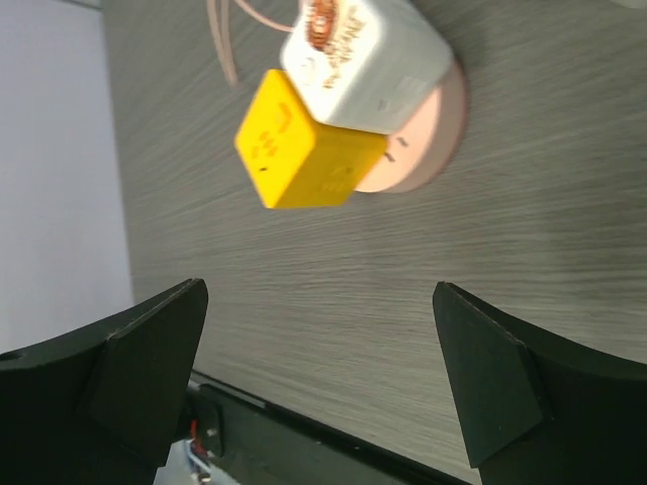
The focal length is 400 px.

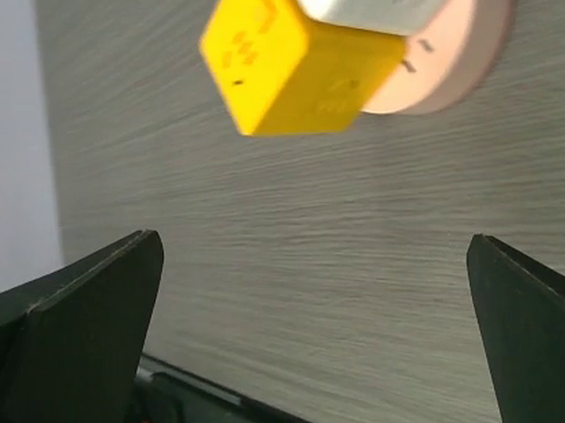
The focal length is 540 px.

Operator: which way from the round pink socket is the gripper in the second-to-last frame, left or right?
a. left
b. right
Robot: a
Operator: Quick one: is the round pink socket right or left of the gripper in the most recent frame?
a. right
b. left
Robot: a
